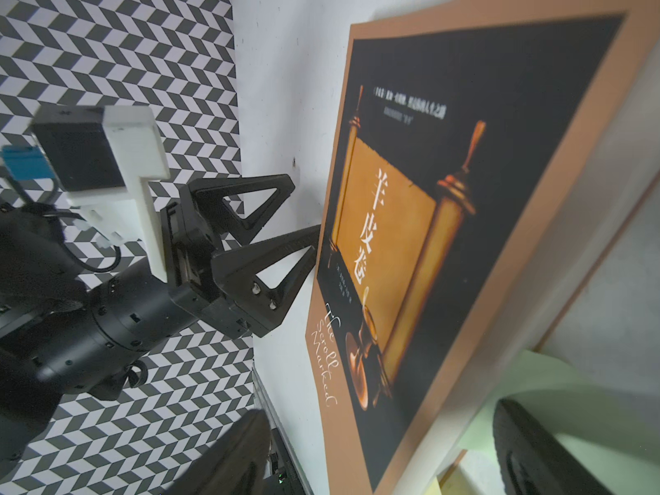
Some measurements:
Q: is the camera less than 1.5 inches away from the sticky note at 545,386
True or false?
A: false
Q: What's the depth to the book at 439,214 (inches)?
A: 3 inches, roughly.
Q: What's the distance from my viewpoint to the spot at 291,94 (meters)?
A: Its depth is about 0.26 meters.
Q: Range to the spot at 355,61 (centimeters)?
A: I'd estimate 14 centimeters.
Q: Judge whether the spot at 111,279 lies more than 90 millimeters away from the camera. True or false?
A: true
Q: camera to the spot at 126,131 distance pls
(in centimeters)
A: That's 14 centimeters.
